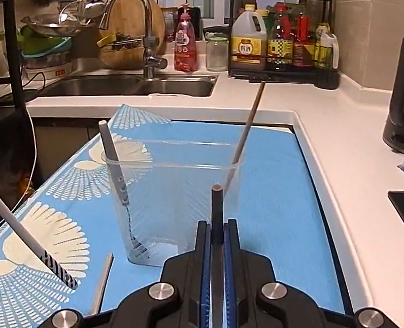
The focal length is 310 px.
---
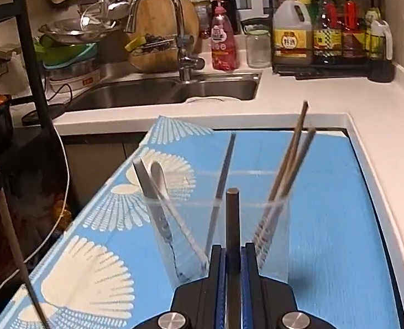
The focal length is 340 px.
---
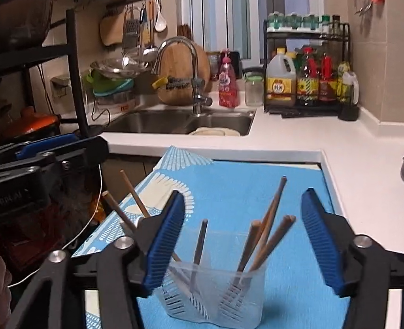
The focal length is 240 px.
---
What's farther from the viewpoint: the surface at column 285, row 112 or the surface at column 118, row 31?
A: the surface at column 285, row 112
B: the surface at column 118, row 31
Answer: B
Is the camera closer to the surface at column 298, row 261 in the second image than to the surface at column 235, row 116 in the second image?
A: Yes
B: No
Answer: A
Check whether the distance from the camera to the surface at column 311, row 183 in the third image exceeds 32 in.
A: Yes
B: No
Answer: B
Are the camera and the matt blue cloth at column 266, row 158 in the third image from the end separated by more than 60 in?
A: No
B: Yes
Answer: A
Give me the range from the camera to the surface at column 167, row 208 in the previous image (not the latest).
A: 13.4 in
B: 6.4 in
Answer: A
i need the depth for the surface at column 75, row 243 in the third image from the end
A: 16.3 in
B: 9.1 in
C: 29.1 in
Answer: A
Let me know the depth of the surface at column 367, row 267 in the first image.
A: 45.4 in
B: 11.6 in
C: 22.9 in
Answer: B
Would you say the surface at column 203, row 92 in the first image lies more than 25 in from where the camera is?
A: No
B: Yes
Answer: B
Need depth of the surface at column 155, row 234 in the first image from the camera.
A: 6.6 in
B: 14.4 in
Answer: B
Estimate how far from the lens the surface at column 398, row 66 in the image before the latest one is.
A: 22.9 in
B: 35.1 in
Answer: B
